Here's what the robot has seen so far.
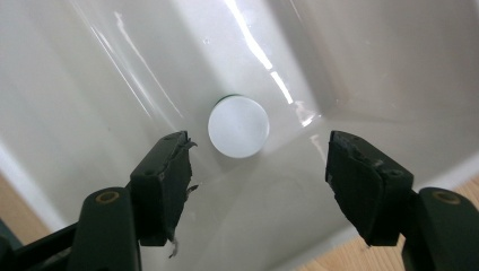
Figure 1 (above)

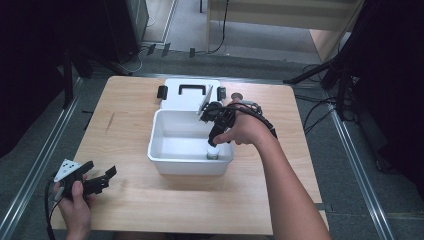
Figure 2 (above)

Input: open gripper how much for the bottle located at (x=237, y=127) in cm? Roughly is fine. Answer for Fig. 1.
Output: Close to 4 cm.
